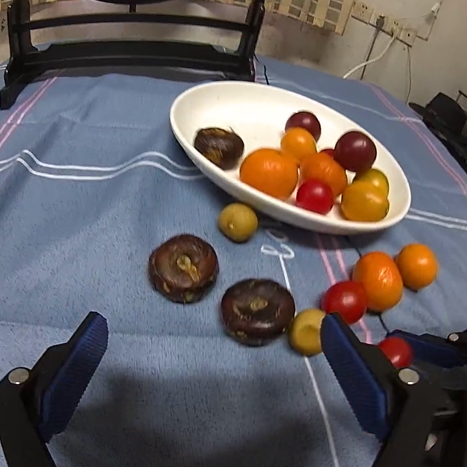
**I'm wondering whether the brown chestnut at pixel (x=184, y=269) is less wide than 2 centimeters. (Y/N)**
N

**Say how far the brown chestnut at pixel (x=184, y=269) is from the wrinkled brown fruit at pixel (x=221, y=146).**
around 11.4 centimeters

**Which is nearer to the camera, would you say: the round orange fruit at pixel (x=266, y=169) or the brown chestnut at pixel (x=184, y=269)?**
the brown chestnut

